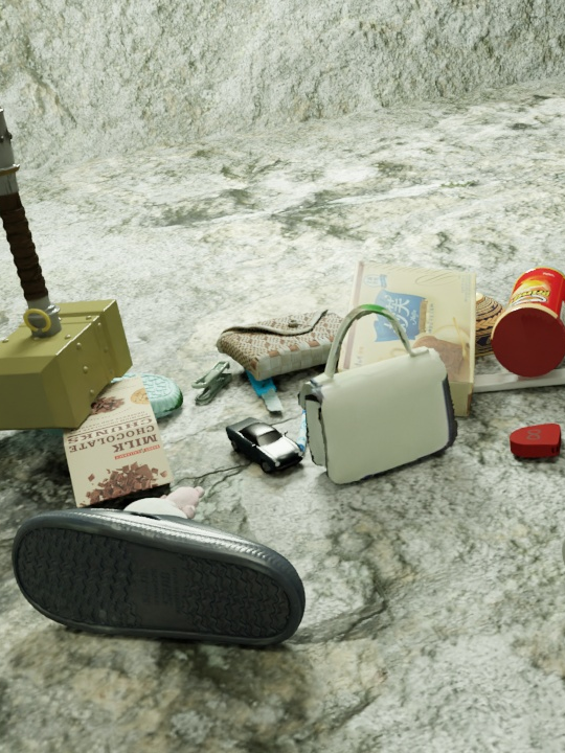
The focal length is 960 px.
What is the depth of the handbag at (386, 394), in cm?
98.4
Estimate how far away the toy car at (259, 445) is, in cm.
104.4
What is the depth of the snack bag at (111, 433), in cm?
103.0
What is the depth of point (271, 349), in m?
1.241
